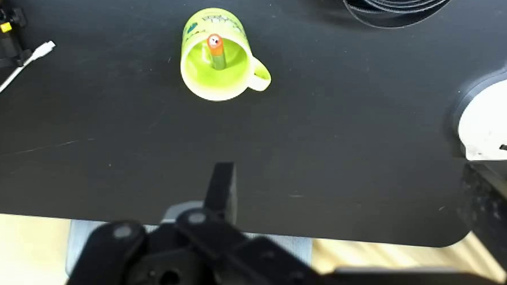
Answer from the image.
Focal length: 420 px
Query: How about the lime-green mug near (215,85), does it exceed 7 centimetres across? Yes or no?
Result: yes
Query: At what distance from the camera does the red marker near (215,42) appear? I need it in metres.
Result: I'd estimate 0.453 metres.
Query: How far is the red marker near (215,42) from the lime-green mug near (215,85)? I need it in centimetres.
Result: roughly 9.2 centimetres
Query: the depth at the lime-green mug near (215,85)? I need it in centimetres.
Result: It's 53.6 centimetres away.
